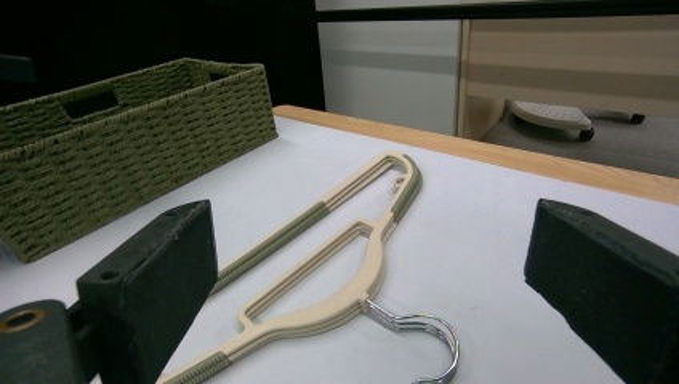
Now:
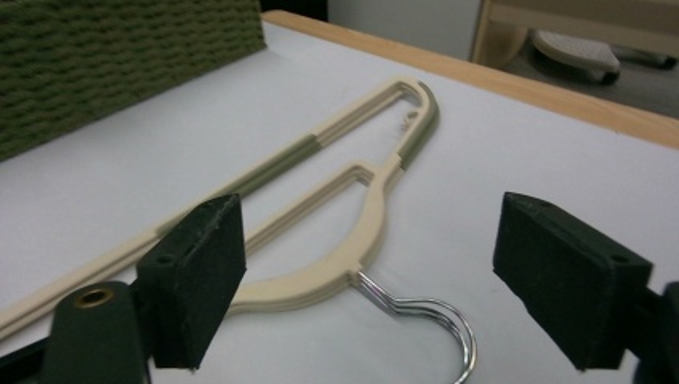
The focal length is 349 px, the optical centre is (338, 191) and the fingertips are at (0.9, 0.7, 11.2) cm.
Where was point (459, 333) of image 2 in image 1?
[445, 337]
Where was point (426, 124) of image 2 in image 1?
[412, 186]
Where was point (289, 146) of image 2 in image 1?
[303, 212]
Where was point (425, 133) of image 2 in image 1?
[411, 194]
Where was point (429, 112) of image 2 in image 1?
[414, 177]
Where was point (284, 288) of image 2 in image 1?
[309, 316]
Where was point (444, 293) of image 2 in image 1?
[434, 311]
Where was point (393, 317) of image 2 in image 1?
[396, 333]
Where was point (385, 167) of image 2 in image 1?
[381, 221]
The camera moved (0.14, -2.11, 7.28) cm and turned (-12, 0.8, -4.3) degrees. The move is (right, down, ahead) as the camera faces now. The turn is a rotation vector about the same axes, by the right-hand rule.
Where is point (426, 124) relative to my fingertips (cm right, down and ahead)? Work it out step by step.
In image 1: (412, 186)
Lens distortion: small, but the point shifts too little to triangulate reliably
Estimated depth ≈ 32.2 cm
Right of the camera = (x − centre x) × depth ÷ focal length = (426 − 338) × 32.2 ÷ 349 = 8.1 cm
Down from the camera = (y − centre y) × depth ÷ focal length = (124 − 191) × 32.2 ÷ 349 = -6.2 cm
From the fingertips = (right, down, depth) − fingertips = (8.1, -6.2, 32.2) − (0.9, 0.7, 11.2) = (7.2, -6.9, 21.0) cm
Is that point where the fingertips would close? no
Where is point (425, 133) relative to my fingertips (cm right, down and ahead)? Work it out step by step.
In image 1: (411, 194)
Lens distortion: small
Without the rotation = (411, 194) rotated by (12, -0.8, 4.3) degrees = (410, 126)
Shift in x = 410 − 425 = -15 px
Pixels from centre = 410 − 338 = 72 px
Depth = (focal length × move right − pixels from centre × move ahead) ÷ shift = (349 × 0.14 − 72 × 7.28) ÷ (-15) = (48.86 − 524.16) ÷ (-15) = -475.3 ÷ (-15) = 31.7 cm
Right of the camera = (x − centre x) × depth ÷ focal length = (425 − 338) × 31.7 ÷ 349 = 7.9 cm
Down from the camera = (y − centre y) × depth ÷ focal length = (133 − 191) × 31.7 ÷ 349 = -5.3 cm
From the fingertips = (right, down, depth) − fingertips = (7.9, -5.3, 31.7) − (0.9, 0.7, 11.2) = (7.0, -6.0, 20.5) cm
Is that point where the fingertips would close? no
